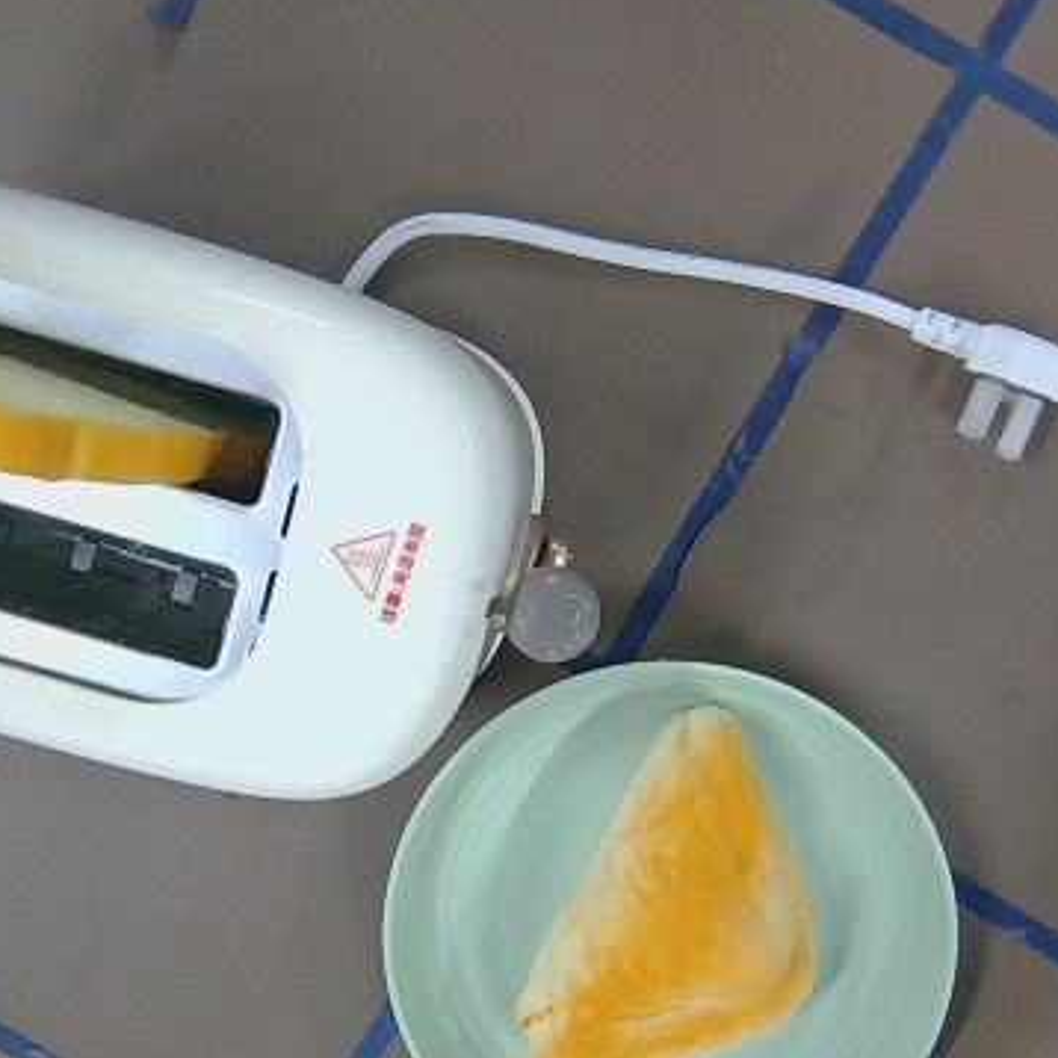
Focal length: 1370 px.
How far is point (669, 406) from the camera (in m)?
0.476
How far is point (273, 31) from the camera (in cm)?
46.6
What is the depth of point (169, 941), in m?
0.512
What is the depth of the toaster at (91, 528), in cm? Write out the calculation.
Physical span ≈ 12.9 cm
Edge pixels: (29, 741), (176, 236)
Span in pixels = √((176 − 29)² + (741 − 236)²) = 526 px
Distance = focal length × physical span / span in pixels = 1370 × 12.9 / 526 = 33.6 cm
